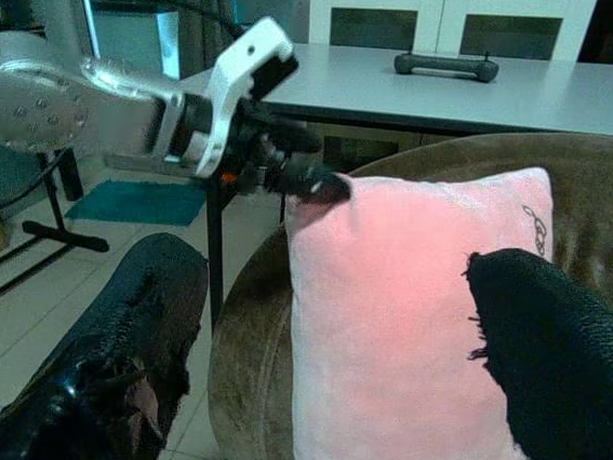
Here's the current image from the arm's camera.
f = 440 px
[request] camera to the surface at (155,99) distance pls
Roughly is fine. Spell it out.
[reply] twenty-nine centimetres
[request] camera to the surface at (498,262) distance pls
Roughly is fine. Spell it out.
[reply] ten centimetres
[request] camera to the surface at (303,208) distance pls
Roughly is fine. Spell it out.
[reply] thirty-seven centimetres
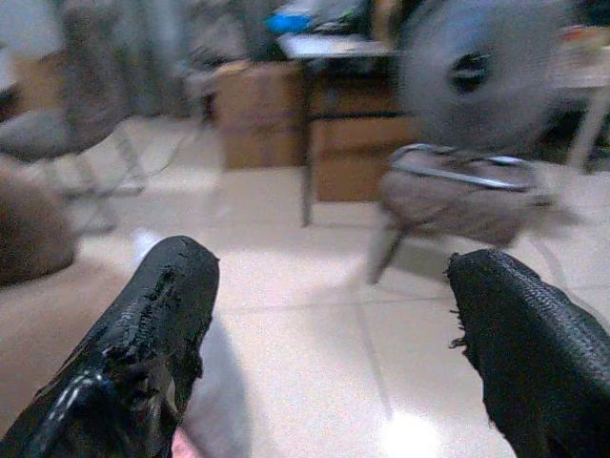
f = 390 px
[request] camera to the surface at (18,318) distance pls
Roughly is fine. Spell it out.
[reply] seventy-two centimetres
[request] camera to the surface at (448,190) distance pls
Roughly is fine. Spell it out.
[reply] one hundred seven centimetres
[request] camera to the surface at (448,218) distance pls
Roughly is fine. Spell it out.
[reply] one hundred seven centimetres
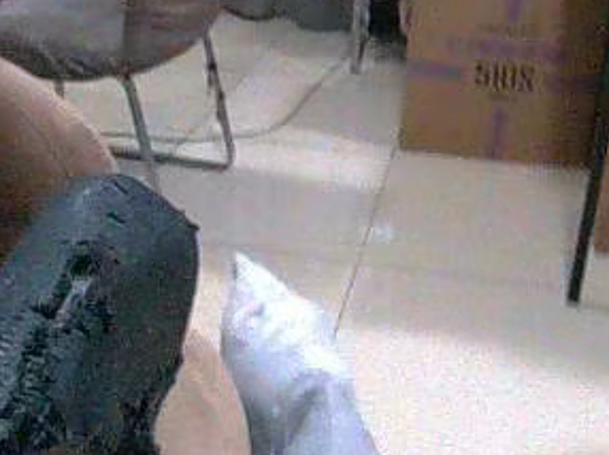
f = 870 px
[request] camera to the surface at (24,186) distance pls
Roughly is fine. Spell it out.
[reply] eighty-nine centimetres
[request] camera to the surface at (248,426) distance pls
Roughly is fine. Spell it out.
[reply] eighty-eight centimetres
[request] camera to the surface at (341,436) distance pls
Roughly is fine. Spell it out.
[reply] seventy-nine centimetres
